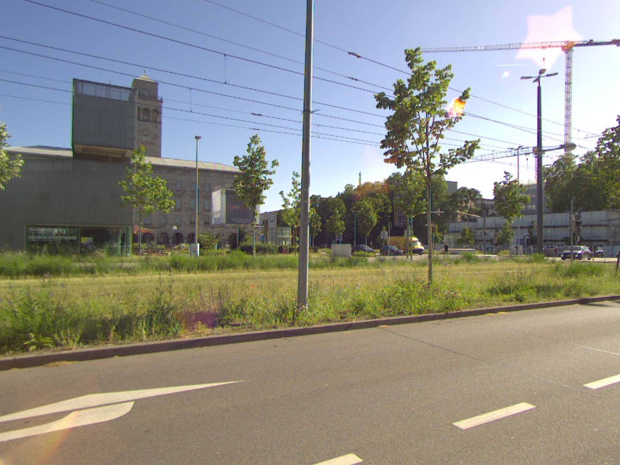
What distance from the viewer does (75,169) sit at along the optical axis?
3284 centimetres

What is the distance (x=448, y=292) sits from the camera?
29.9ft

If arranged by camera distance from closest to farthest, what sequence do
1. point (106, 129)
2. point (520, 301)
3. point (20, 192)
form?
point (520, 301) < point (20, 192) < point (106, 129)

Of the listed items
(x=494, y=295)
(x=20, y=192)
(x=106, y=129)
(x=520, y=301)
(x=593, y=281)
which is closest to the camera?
(x=520, y=301)

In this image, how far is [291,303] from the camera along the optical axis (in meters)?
7.72

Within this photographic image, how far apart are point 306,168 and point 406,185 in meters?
18.2

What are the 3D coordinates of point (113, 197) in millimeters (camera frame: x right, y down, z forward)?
(-15706, -2721, 34126)

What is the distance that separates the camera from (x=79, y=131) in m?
33.0

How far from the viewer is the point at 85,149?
36267 mm

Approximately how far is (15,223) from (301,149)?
31.9m

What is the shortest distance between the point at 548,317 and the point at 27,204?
3449 cm

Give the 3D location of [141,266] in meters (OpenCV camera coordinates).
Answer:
(-6.05, 1.17, 15.28)

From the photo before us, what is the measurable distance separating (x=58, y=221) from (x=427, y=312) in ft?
107

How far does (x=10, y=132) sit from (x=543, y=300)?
56.4ft

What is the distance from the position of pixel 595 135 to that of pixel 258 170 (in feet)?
44.0

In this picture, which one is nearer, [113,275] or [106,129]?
[113,275]

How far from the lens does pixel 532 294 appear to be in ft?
34.0

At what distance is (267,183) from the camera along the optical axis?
20.3 meters

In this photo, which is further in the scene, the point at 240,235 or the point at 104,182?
the point at 240,235

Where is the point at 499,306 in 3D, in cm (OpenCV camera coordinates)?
(393, 149, 895)

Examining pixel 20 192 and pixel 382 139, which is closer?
pixel 382 139

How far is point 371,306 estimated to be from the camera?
842 cm

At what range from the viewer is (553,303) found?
9.86 m
